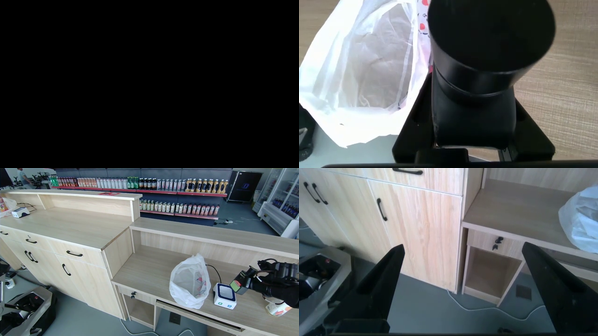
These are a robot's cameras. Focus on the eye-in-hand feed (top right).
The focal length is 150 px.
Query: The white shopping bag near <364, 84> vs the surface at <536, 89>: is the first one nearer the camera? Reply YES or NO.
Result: NO
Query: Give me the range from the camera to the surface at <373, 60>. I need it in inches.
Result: 15 in
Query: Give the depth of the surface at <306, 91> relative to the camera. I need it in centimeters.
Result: 28 cm
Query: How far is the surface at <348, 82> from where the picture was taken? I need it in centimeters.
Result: 37 cm
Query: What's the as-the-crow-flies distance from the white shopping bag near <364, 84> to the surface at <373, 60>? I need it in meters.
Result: 0.06 m
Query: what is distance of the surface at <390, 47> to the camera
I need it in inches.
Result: 14 in
